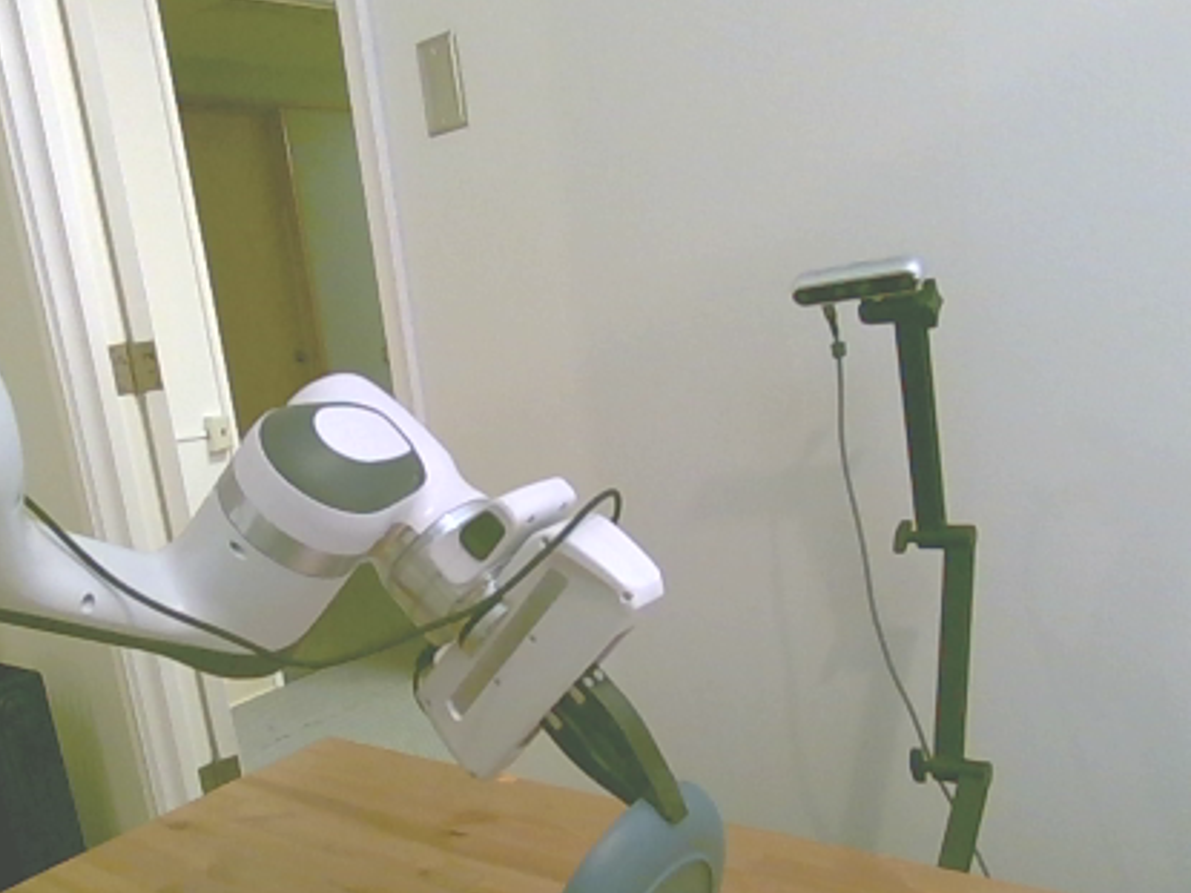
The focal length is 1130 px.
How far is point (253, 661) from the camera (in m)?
0.675
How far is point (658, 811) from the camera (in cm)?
65.8
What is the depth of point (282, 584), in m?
0.637
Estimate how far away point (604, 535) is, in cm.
63.7
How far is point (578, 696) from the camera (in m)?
0.670
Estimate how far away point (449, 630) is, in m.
0.703
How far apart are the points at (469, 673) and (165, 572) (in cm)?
19.6
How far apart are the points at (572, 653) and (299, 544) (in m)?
0.168
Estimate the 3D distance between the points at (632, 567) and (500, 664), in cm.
11.4
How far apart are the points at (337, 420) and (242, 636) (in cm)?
13.7
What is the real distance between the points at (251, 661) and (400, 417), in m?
0.179
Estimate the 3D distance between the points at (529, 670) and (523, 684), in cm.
1.2
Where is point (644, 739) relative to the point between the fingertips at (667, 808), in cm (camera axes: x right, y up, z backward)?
-1.3, 4.0, -0.3
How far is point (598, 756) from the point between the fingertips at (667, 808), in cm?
5.0
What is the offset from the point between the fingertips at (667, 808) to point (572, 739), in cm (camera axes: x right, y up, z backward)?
-5.5, 3.9, -1.7
